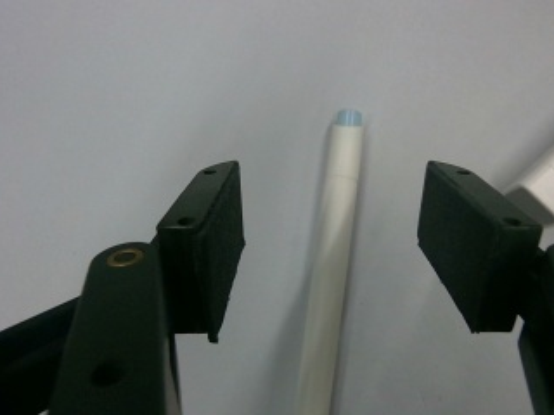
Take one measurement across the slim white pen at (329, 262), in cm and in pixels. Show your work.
True size ≈ 1.5 cm
Edges: (310, 260), (348, 265)
Apparent size = √((348 - 310)² + (265 - 260)²) = 38 px
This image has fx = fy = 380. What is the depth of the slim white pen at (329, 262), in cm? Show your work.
Depth = focal length · true size / apparent size = 380 · 1.5 / 38 = 15.0 cm
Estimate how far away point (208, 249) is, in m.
0.077
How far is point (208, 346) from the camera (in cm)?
15.0
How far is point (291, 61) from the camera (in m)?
0.169
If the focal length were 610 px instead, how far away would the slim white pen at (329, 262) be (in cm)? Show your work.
Depth = focal length · true size / apparent size = 610 · 1.5 / 38 = 24.1 cm
